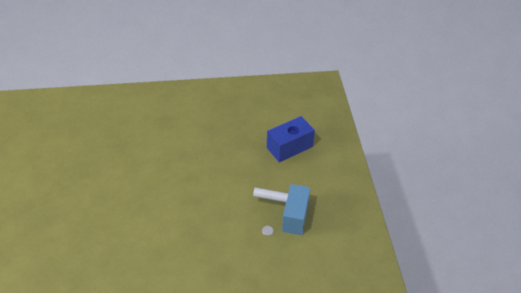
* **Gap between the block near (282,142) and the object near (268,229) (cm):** 16.0
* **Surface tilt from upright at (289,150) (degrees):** 0
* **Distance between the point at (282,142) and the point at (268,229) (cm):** 18.5
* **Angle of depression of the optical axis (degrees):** 47
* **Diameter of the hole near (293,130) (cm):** 2.5
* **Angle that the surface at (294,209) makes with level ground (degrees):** 0
